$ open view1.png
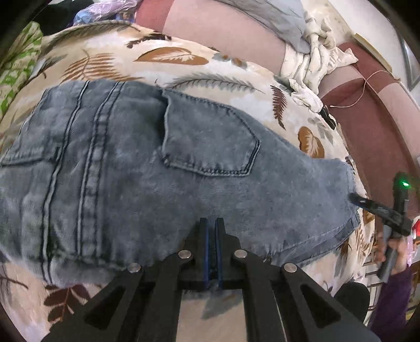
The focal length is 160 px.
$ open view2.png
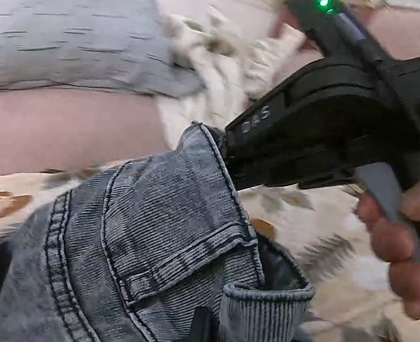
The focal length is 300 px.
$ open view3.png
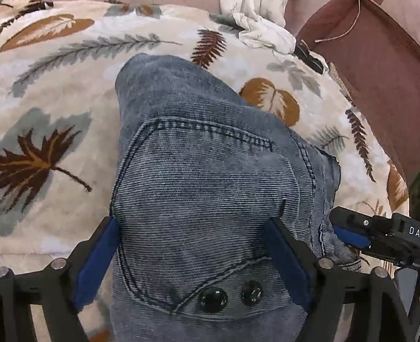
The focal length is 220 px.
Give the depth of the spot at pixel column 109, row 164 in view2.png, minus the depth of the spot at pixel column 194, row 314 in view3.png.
509 millimetres
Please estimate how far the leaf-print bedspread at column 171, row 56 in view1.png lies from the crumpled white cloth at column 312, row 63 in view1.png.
522 millimetres
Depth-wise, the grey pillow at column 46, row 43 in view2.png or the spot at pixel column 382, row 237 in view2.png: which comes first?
the spot at pixel column 382, row 237 in view2.png
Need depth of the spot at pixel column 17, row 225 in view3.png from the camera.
110 millimetres
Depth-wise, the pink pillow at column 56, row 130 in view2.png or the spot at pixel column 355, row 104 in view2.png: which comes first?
the spot at pixel column 355, row 104 in view2.png
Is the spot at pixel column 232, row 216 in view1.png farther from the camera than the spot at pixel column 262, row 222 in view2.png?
no
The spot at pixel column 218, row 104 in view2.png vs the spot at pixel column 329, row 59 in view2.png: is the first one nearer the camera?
no
